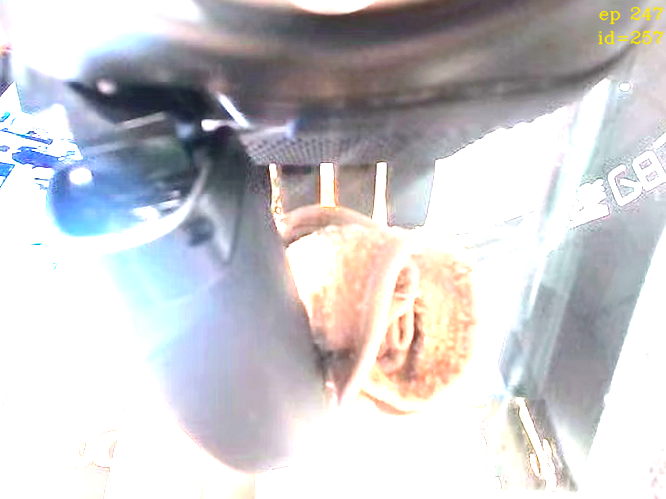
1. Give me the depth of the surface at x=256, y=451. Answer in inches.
The depth is 3.4 inches.
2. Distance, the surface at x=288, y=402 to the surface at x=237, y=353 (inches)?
It comes to 0.9 inches.
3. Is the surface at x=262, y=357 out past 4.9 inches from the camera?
no
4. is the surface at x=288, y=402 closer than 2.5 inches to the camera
no
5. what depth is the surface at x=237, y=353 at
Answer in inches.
Roughly 2.9 inches.
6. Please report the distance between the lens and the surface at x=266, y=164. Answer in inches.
The depth is 2.8 inches.
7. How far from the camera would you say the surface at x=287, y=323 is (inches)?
Roughly 3.1 inches from the viewpoint.
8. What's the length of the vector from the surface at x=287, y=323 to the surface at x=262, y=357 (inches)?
About 0.4 inches, straight-line.
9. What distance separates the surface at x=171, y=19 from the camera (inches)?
Approximately 1.8 inches.
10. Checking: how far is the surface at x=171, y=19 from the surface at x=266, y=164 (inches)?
The distance is about 1.1 inches.
